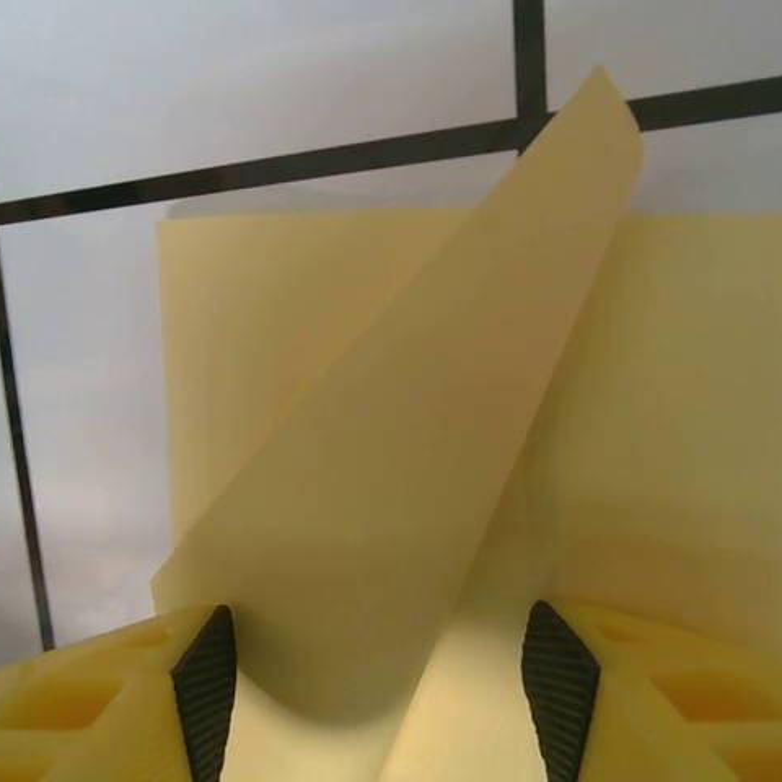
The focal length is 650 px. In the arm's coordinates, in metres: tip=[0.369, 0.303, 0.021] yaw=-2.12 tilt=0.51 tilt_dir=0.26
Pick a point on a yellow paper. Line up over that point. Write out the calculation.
Yellow paper: at (339, 544)
Going straight down, the gripper lands at: (397, 617)
Gap right in the image ≈ -0.009 m
Gap up in the image ≈ 0.011 m
Image right, in the arm's axes = (cos(yaw), sin(yaw)) = (cos(-2.12), sin(-2.12)) = (-0.522, -0.853)
Image up, in the arm's axes = (-sin(yaw), cos(yaw)) = (0.853, -0.522)
Move = gap right × image right + gap up × image up = -0.009 × (-0.522, -0.853) + 0.011 × (0.853, -0.522) = (0.014, 0.002) m
Goal = tip + move = (0.369, 0.303) + (0.014, 0.002) = (0.383, 0.305) m
Distance to move = √(0.014² + 0.002²) = 0.014 m
Already lined up (within 0.02 m)? 0.014 < 0.02, so yes
